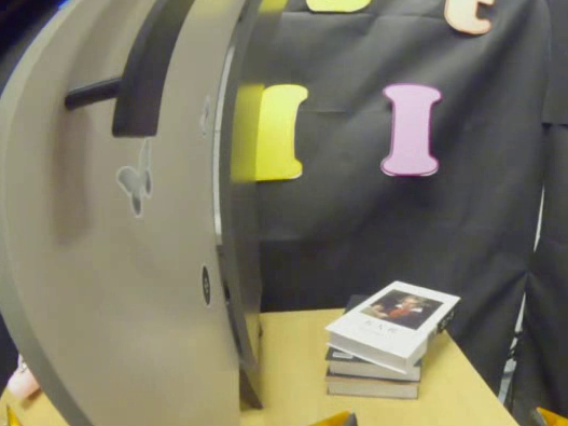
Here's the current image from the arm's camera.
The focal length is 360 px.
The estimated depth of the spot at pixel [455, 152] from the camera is 913 millimeters.
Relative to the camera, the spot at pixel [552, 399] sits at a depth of 757 millimeters.
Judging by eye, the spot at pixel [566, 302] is 771 millimeters from the camera.
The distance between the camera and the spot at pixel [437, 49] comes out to 883 millimeters.
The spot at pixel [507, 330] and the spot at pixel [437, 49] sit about 1093 millimeters from each other.
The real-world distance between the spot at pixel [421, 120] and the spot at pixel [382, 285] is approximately 544 millimeters.
